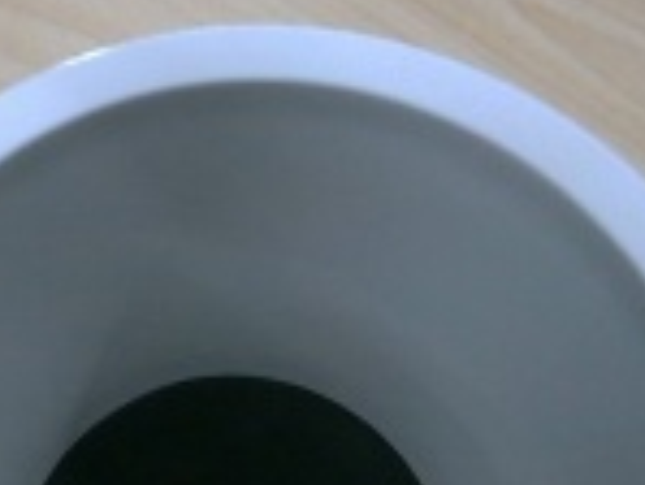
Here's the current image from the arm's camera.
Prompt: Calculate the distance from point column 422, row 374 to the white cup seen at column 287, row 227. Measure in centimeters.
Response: 2.7 centimeters.

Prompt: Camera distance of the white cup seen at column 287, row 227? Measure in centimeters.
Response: 10.1 centimeters.

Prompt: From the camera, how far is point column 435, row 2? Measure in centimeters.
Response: 22.7 centimeters.

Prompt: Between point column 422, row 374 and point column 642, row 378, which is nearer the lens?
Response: Point column 642, row 378.

